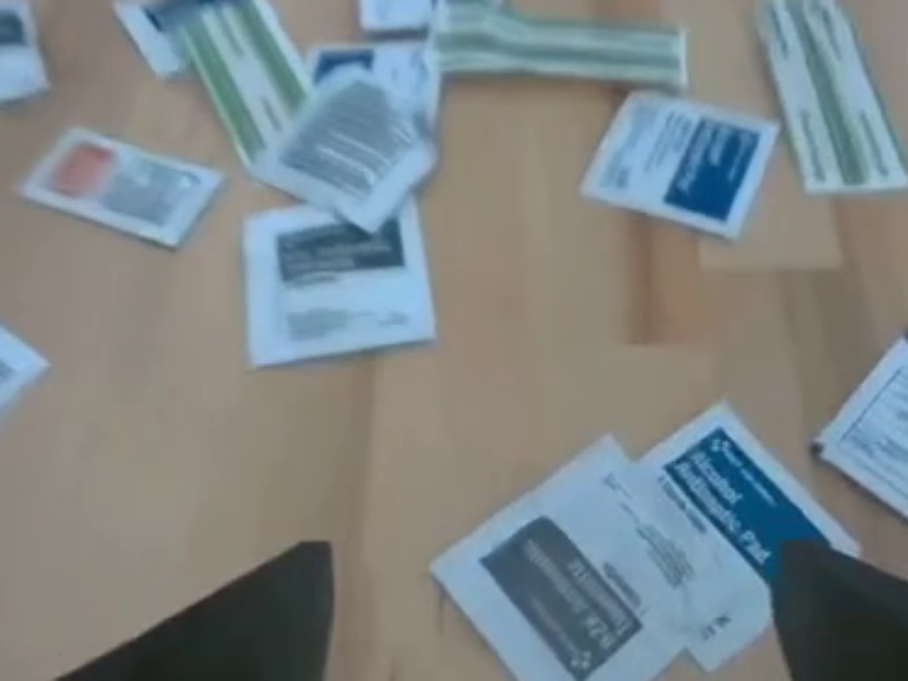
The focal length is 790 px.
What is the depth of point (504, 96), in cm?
26.3
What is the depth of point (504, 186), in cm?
24.5
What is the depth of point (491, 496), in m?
0.200
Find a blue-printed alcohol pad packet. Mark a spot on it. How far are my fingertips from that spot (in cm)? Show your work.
Where the fingertips would meet: at (561, 570), depth ~ 10.9 cm
Blue-printed alcohol pad packet: at (677, 167), depth ~ 24.5 cm
Ahead = object depth - fingertip depth = 24.5 - 10.9 = 13.6 cm
Right of the fingertips ~ 5.0 cm
Down from the fingertips ~ -10.2 cm
Distance = sqrt(ahead**2 + right**2 + down**2) = sqrt(13.6**2 + 5.0**2 + (-10.2)**2) = 17.7 cm
